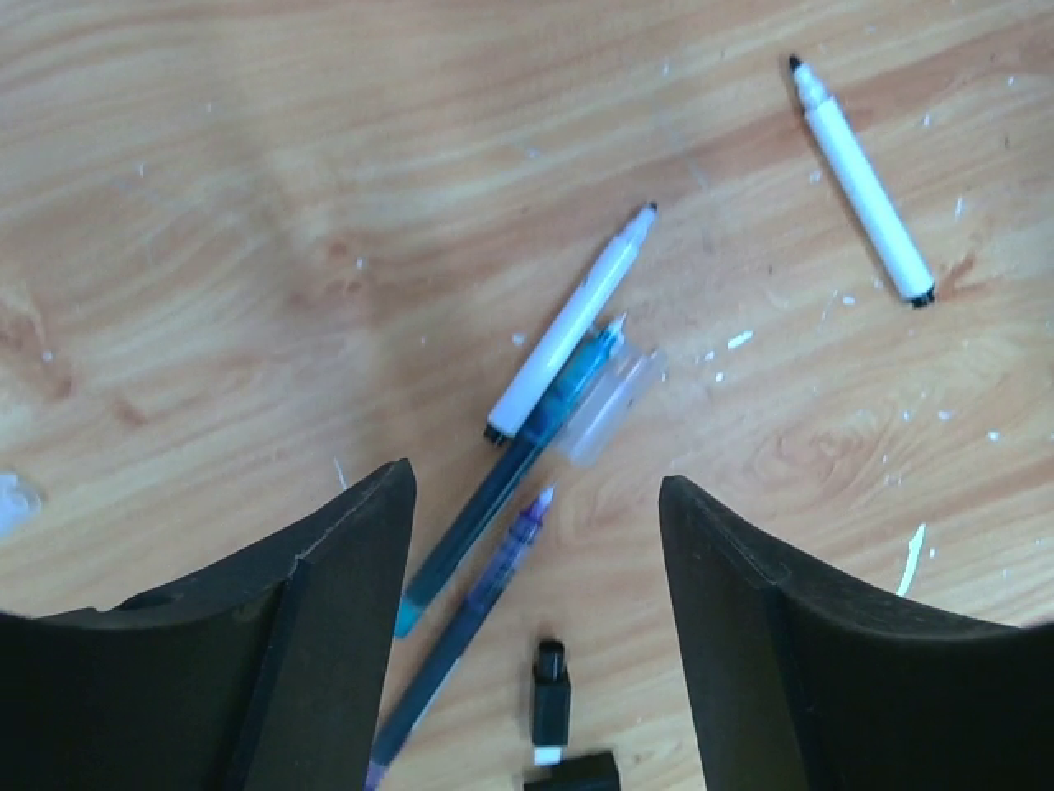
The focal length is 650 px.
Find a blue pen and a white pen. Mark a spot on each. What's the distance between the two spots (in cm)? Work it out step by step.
Blue pen: at (485, 594), depth: about 20.6 cm
White pen: at (909, 272), depth: about 19.7 cm
Gap in the image plane: about 16.6 cm
Depth gap = 20.6 - 19.7 = 0.9 cm
Total distance = sqrt(gap in the image plane^2 + depth gap^2) = sqrt(16.6^2 + 0.9^2) = 16.6 cm
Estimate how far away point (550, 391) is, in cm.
19.6
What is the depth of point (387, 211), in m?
0.18
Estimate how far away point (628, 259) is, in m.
0.19
